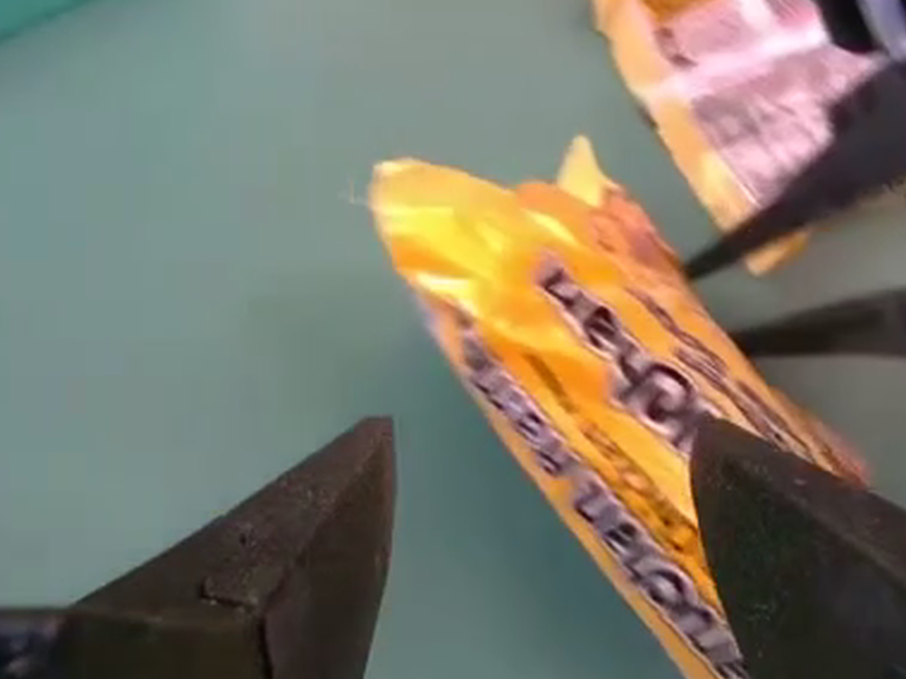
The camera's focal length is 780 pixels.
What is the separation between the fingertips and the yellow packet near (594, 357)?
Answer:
~0.037 m
